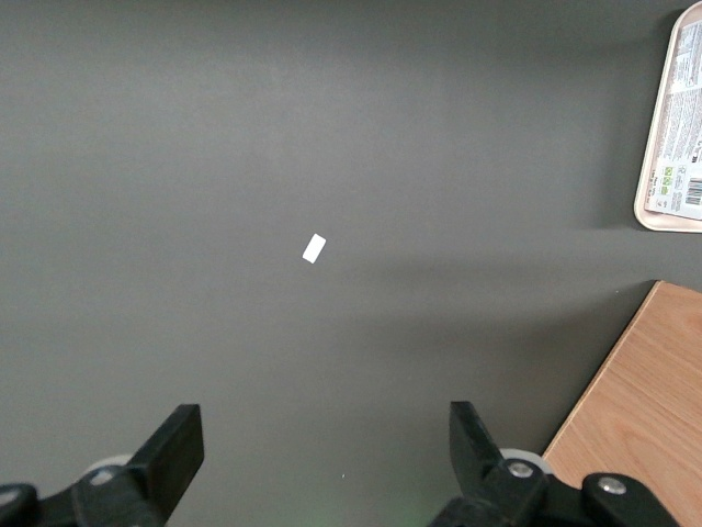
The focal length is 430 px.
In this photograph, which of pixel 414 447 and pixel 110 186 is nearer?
pixel 110 186

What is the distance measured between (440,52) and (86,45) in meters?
0.420

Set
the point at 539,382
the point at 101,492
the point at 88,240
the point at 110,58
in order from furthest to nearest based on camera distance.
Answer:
the point at 539,382
the point at 88,240
the point at 110,58
the point at 101,492

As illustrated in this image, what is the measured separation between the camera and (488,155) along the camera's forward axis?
534 millimetres

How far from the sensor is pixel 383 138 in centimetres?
53.0

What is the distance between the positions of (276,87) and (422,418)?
50.3 cm

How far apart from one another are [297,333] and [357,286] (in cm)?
10.8

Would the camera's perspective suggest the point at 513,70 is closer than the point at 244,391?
Yes

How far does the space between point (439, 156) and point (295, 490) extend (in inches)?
21.60

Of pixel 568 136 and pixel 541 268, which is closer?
pixel 568 136

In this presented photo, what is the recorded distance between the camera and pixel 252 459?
657mm

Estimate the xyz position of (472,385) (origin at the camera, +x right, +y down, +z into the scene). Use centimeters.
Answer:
(17.3, 17.1, 62.3)

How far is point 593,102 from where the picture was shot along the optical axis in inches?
20.25

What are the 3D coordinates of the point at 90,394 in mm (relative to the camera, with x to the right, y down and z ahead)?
(-388, 185, 622)

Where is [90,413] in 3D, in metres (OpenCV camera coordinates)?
(-0.394, 0.215, 0.631)

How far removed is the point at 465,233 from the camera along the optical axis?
0.560 metres

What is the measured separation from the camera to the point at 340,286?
0.580m

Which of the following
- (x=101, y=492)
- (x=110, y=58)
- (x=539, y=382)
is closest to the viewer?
(x=101, y=492)

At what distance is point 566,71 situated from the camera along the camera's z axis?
50.6 centimetres

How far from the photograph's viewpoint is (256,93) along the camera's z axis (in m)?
0.516

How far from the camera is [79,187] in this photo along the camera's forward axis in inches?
21.45

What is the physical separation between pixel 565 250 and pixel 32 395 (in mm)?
784

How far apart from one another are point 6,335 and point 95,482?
1.963 ft
